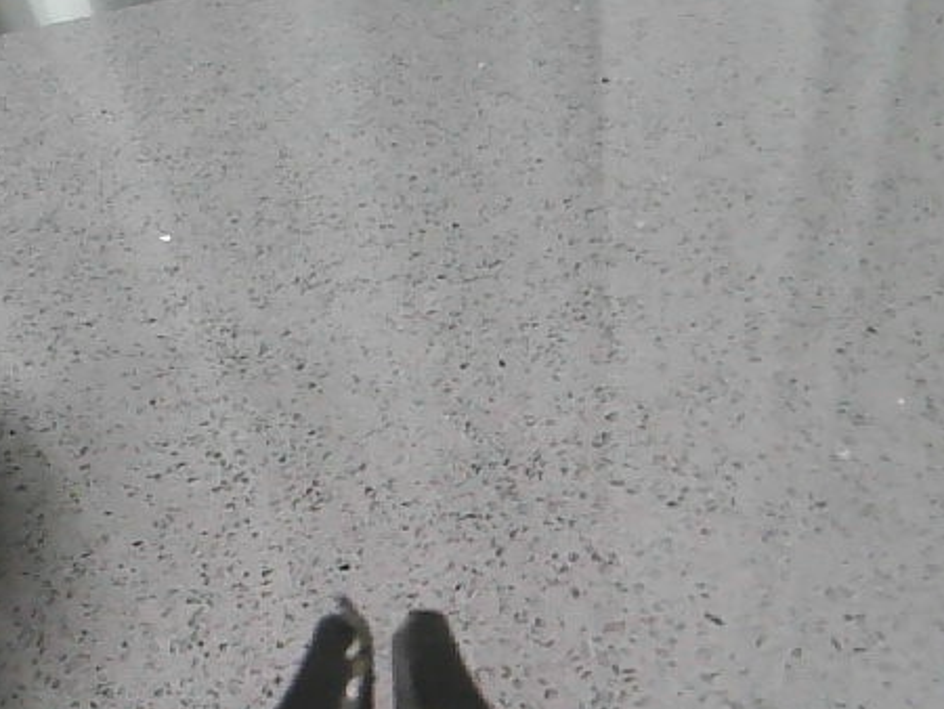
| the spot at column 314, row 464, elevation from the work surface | 0.0 centimetres |
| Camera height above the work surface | 20.5 centimetres |
